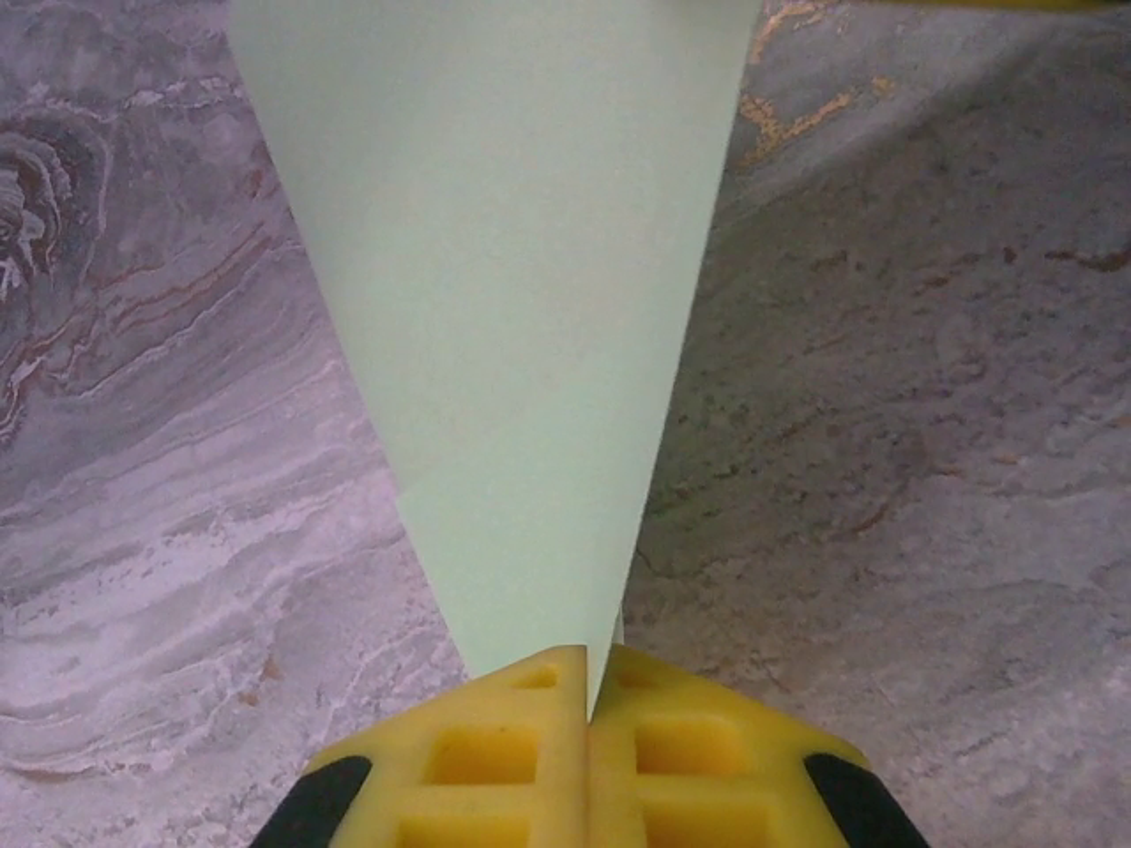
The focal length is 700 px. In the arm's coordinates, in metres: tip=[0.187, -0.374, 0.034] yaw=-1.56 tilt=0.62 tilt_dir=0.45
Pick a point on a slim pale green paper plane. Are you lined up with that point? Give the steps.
Slim pale green paper plane: pixel (500, 166)
Spot straight below the gripper: (615, 658)
Gap right in the picture: about -0.017 m
Gap up in the picture: about 0.081 m
Picture right, in the arm's axes = (cos(yaw), sin(yaw)) = (cos(-1.56), sin(-1.56)) = (0.011, -1.000)
Picture up, in the arm's axes = (-sin(yaw), cos(yaw)) = (1.000, 0.011)
Move = gap right * picture right + gap up * picture up = -0.017 * (0.011, -1.000) + 0.081 * (1.000, 0.011) = (0.081, 0.018) m
New position = tip + move = (0.187, -0.374) + (0.081, 0.018) = (0.268, -0.356) m
Distance to move = sqrt(0.081^2 + 0.018^2) = 0.083 m
Lined up (within 0.02 m)? 0.083 >= 0.02, so no
